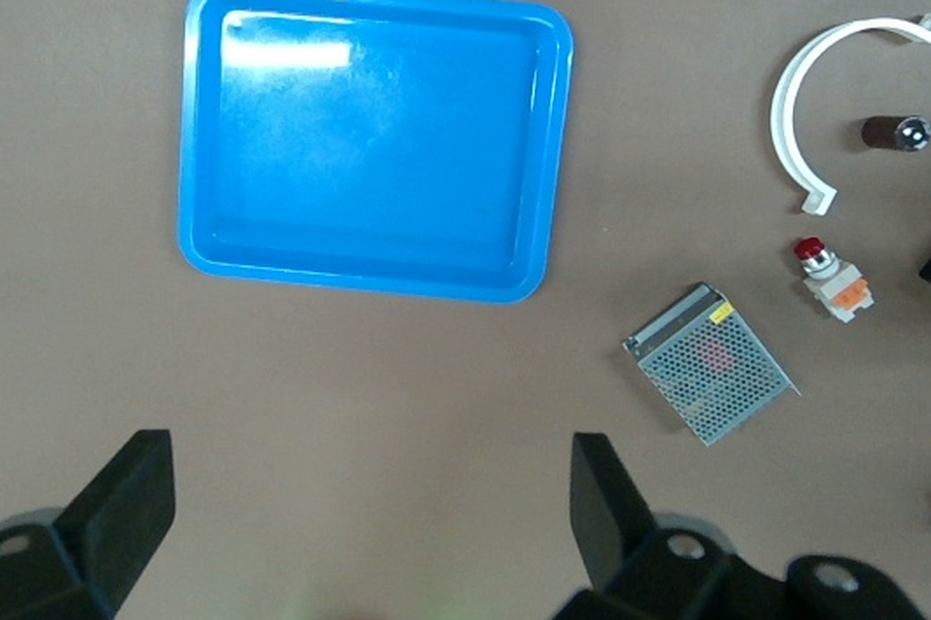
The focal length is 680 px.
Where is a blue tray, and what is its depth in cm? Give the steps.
Position in the image: (376, 131)
Edges: (183, 121), (557, 157)
Apparent size = sqrt((557 - 183)**2 + (157 - 121)**2) = 376 px
Physical size ~ 33.1 cm
Distance = focal length * physical size / apparent size = 680 * 33.1 / 376 = 59.9 cm
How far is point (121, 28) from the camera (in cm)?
61.0
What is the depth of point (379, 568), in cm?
69.6
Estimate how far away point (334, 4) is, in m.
0.58
